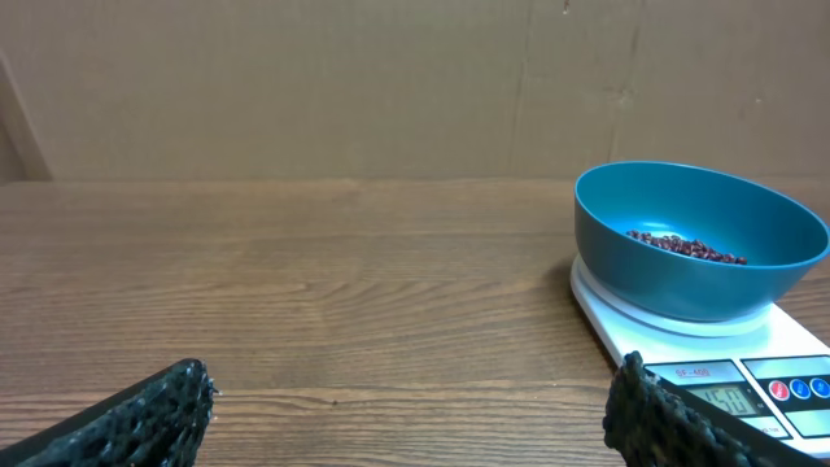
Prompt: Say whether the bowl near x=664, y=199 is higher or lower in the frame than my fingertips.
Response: Higher.

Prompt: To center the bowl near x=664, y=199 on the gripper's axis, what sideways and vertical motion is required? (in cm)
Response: 23.1 cm right; 6.9 cm down.

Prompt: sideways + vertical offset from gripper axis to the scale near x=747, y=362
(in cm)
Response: 22.6 cm right; 13.0 cm down.

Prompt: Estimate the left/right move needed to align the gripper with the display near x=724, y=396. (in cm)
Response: 19.6 cm right.

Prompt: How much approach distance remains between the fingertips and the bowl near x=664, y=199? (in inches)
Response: 11.5 in.

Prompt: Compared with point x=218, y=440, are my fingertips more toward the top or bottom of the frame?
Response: Top.

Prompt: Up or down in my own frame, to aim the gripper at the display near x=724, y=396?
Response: Down.

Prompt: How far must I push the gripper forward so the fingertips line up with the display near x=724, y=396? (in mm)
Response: 122 mm.

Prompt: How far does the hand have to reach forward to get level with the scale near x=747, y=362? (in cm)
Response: 14.6 cm.

